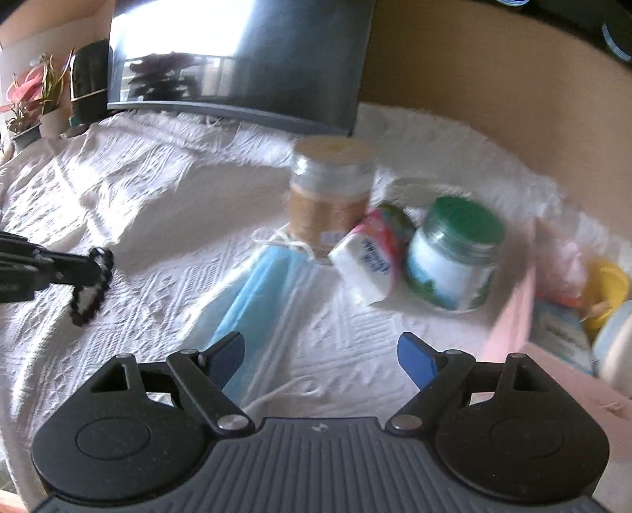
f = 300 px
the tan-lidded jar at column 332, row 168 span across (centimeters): 6.4
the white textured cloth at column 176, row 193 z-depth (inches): 11.4
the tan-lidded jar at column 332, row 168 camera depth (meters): 0.210
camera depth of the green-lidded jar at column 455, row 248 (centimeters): 19.5
